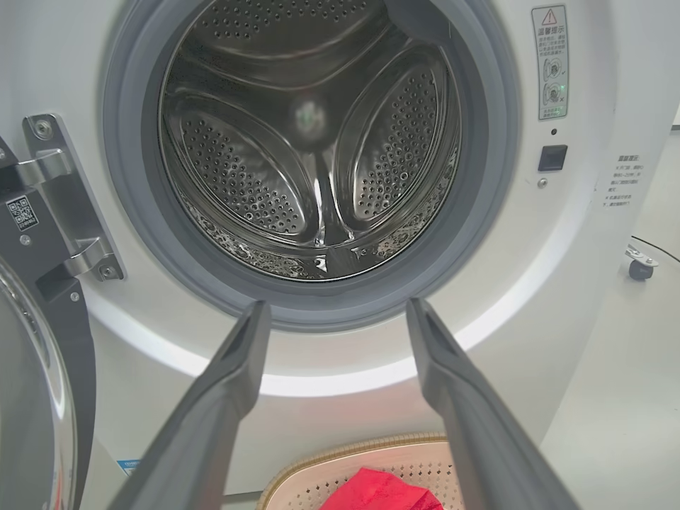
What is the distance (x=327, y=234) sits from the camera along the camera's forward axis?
65.7 centimetres

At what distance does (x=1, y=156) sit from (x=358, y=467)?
1.363ft

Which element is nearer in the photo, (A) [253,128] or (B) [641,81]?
(B) [641,81]

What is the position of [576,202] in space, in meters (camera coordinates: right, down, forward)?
(0.201, -0.044, 0.295)

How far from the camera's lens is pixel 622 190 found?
285mm

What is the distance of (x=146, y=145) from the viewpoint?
0.256m

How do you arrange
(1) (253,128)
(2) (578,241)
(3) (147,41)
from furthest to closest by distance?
1. (1) (253,128)
2. (2) (578,241)
3. (3) (147,41)

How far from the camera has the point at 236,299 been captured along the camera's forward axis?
1.032ft

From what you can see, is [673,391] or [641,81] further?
[673,391]

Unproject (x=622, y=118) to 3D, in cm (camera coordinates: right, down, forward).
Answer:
(20.9, -10.1, 25.7)

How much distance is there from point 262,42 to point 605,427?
31.34 inches

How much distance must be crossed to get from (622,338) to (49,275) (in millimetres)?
944

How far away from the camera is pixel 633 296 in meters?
0.841

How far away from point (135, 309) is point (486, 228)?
12.77 inches

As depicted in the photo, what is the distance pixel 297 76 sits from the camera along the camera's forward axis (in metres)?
0.530

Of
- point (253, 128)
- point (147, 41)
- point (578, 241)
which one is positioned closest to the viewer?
point (147, 41)

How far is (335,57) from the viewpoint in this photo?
0.512 meters

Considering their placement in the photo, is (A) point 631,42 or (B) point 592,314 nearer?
(A) point 631,42

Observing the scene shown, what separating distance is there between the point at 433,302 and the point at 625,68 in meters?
0.230

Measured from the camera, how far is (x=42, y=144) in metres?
0.236

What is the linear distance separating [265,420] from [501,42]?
39.9 centimetres

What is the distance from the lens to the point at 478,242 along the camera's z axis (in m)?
0.311

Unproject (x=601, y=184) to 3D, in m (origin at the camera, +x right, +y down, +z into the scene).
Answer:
(0.211, -0.057, 0.280)
